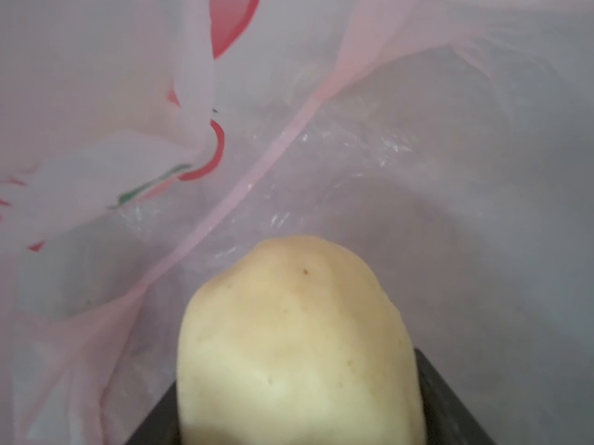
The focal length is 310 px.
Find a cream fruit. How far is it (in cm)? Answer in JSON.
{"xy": [296, 346], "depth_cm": 6.0}
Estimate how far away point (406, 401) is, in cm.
6.3
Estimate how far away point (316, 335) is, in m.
0.06
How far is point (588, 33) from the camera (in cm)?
19.5
